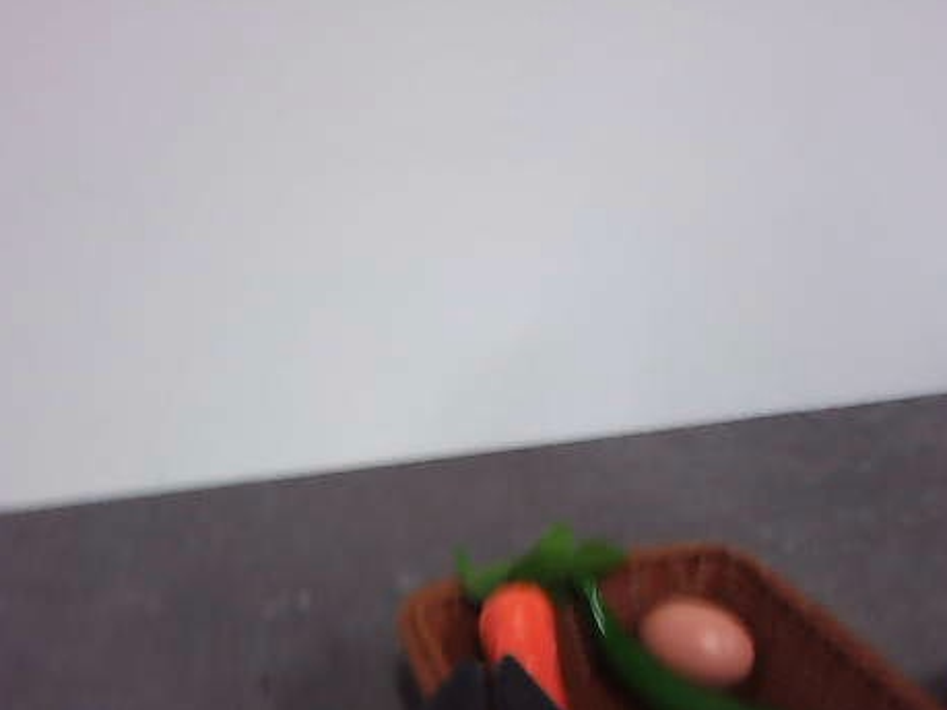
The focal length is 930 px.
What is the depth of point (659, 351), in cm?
82.1
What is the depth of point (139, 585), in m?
0.61
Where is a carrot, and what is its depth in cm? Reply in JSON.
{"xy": [518, 626], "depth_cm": 44.0}
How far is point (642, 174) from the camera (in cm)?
75.1
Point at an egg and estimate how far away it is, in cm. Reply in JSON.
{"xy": [696, 636], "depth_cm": 46.2}
